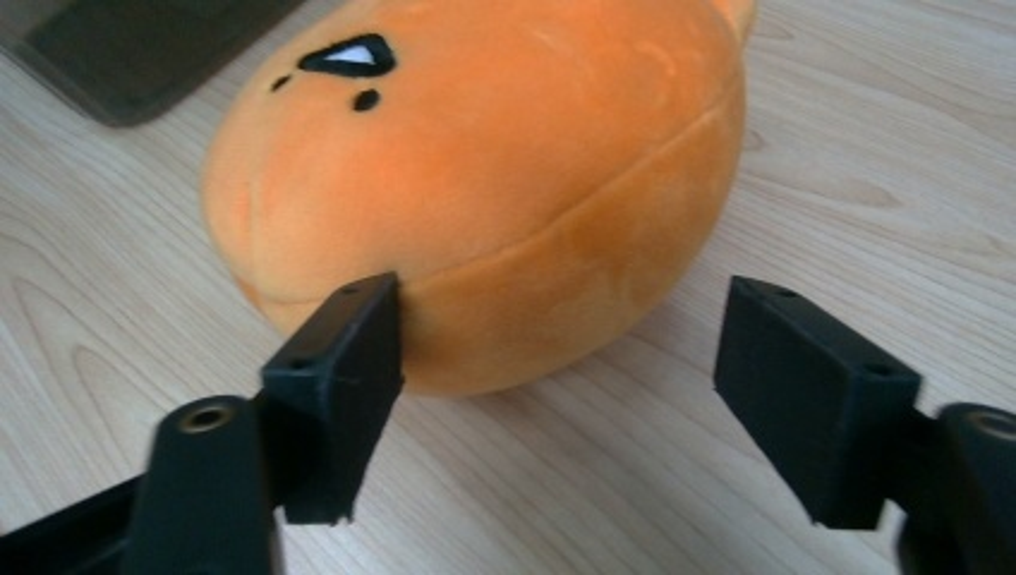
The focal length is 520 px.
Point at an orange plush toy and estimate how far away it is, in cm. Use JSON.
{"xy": [480, 190], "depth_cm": 10.4}
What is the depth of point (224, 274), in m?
0.201
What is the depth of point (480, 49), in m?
0.110
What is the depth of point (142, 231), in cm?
21.5
